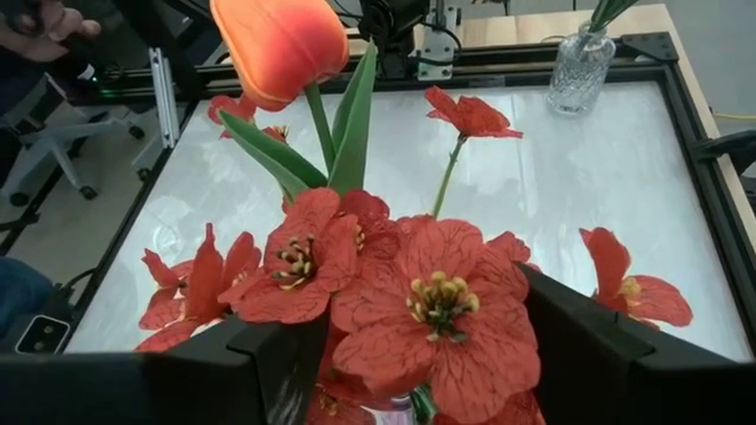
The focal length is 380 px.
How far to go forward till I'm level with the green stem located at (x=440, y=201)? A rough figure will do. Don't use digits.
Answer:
Three hundred forty-one millimetres.
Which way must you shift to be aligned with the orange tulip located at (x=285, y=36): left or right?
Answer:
Left.
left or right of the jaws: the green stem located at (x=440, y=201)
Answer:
Right.
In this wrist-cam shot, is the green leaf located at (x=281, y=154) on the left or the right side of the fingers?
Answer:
Left.
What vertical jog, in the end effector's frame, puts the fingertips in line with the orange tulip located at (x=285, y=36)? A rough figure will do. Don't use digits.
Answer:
Up: sixty-five millimetres.
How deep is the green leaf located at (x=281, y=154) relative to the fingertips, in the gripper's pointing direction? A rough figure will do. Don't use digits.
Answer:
Thirty-six millimetres.
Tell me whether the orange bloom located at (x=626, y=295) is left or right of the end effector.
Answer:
Right.
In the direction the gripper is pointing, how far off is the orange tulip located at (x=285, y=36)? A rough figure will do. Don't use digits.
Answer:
Twenty-two millimetres.
